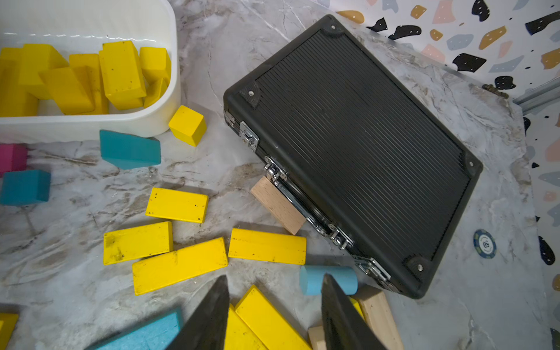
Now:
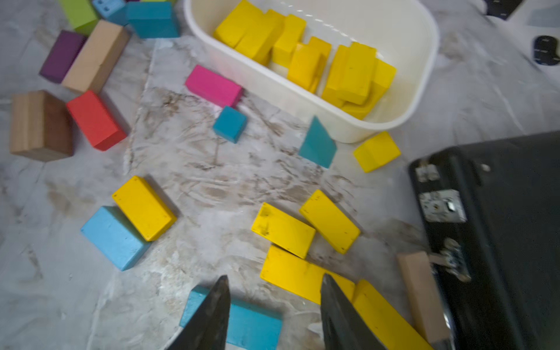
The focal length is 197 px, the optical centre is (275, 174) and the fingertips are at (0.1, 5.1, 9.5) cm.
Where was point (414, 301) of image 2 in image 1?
[274, 214]
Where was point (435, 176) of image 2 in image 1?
[233, 118]
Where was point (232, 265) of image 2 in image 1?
[110, 306]
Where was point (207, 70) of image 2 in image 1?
out of view
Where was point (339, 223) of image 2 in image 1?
[187, 202]
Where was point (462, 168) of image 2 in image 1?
[238, 102]
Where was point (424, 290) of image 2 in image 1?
[276, 202]
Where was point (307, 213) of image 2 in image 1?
[153, 213]
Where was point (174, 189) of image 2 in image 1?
out of view
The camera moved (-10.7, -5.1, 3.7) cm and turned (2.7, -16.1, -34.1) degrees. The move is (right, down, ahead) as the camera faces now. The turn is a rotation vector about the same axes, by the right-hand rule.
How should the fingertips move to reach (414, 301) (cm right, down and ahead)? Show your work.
Match in image 1: (274, 214)
Lens distortion: small
With the camera's turn undone = (274, 214) rotated by (-2.7, 16.1, 34.1) degrees = (301, 233)
Disparity in x = 301 − 414 = -113 px
Pixels from centre = 301 − 275 = 26 px
Depth = (focal length × move right − pixels from centre × move ahead) / disparity = (197 × (-10.7) − 26 × 3.7) / (-113) = (-2107.9 − 96.2) / (-113) = -2204.1 / (-113) = 19.5 cm
Right of the camera ≈ 13.7 cm
Down from the camera ≈ 11.8 cm
Offset = (right, down, depth) − fingertips = (13.7, 11.8, 19.5) − (0.1, 5.1, 9.5) = (13.6, 6.7, 10.0) cm
Would closing now pinch that exact spot? no
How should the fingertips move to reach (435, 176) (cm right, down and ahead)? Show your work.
Match in image 1: (233, 118)
Lens distortion: small
With the camera's turn undone = (233, 118) rotated by (-2.7, 16.1, 34.1) degrees = (321, 130)
Disparity in x = 321 − 435 = -114 px
Pixels from centre = 321 − 275 = 46 px
Depth = (focal length × move right − pixels from centre × move ahead) / disparity = (197 × (-10.7) − 46 × 3.7) / (-114) = (-2107.9 − 170.2) / (-114) = -2278.1 / (-114) = 20.0 cm
Right of the camera = (x − centre x) × depth / focal length = (435 − 275) × 20.0 / 197 = 16.2 cm
Down from the camera = (y − centre y) × depth / focal length = (176 − 174) × 20.0 / 197 = 0.2 cm
Offset = (right, down, depth) − fingertips = (16.2, 0.2, 20.0) − (0.1, 5.1, 9.5) = (16.1, -4.9, 10.5) cm
Would closing now pinch that exact spot? no
